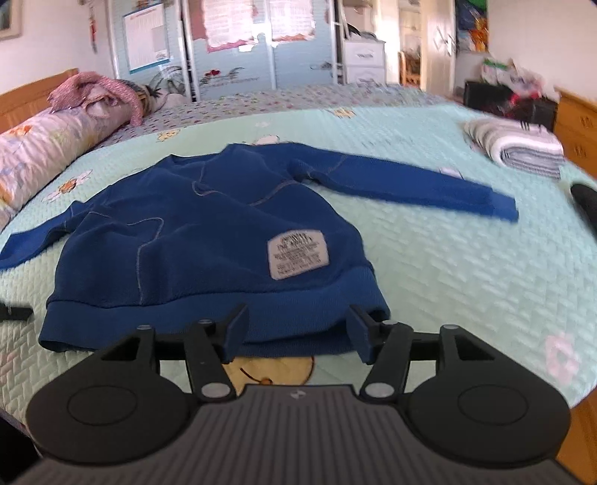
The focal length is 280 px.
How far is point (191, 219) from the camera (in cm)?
34.0
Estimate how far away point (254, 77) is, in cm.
208.3
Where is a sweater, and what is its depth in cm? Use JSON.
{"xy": [191, 238], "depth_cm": 29.9}
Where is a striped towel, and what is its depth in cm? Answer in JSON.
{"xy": [521, 145], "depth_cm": 40.0}
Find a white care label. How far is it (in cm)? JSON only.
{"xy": [299, 251], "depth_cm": 26.2}
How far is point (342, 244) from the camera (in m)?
0.257
